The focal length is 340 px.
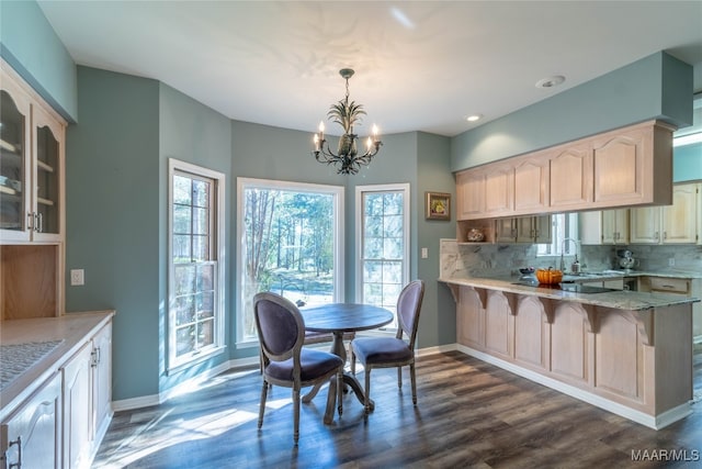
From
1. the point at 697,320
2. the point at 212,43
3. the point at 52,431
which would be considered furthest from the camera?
the point at 697,320

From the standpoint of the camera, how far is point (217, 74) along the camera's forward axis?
2.70 metres

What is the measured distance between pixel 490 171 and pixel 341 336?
2.61 m

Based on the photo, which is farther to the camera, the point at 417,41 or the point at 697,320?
the point at 697,320

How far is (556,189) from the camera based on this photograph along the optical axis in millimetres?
3277

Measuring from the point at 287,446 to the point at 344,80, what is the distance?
2.77 meters

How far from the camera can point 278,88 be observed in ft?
9.64

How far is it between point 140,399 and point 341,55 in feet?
10.2

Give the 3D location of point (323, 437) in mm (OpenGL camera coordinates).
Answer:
(-196, -1419, -2354)

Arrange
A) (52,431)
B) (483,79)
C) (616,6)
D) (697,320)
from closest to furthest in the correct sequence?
(52,431) < (616,6) < (483,79) < (697,320)

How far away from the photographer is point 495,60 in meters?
2.51

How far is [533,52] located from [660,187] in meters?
1.44

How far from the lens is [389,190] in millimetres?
4188

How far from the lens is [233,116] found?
3.62 m

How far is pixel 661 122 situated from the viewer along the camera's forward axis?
2.55m

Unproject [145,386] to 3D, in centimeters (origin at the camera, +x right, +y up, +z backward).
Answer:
(-168, -124, -275)

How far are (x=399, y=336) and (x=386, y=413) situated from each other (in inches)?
26.5

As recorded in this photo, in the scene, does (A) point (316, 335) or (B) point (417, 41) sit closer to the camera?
(B) point (417, 41)

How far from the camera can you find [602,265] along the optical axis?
549 cm

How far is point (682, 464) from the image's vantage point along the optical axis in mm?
2090

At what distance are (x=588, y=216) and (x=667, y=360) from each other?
3.17 m

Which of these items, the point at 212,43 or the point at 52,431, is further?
the point at 212,43

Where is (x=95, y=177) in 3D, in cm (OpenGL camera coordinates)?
(-198, 44, -261)
